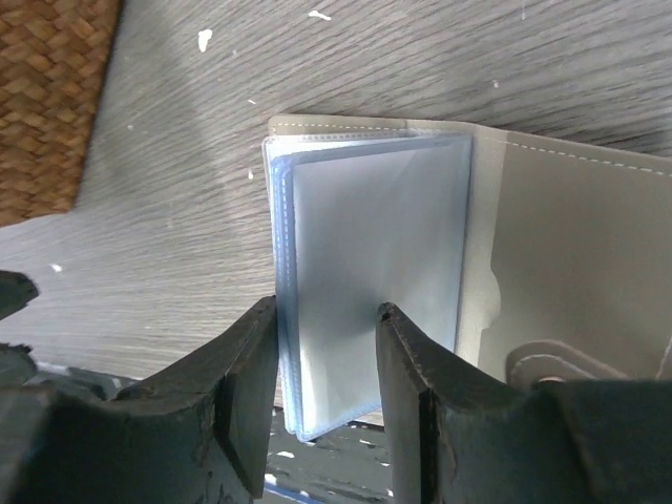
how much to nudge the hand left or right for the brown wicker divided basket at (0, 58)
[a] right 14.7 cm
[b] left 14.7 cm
[b]
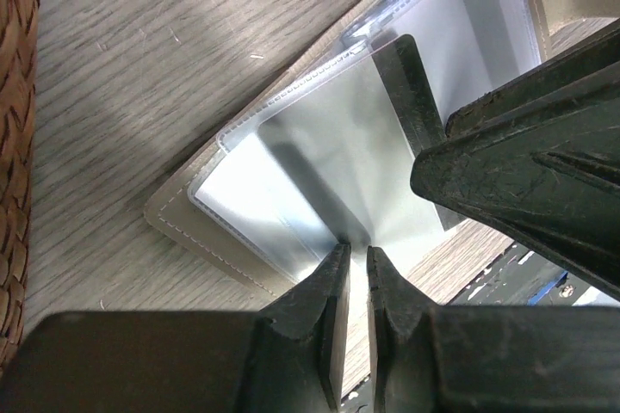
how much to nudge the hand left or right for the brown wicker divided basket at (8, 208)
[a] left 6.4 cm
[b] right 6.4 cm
[a]
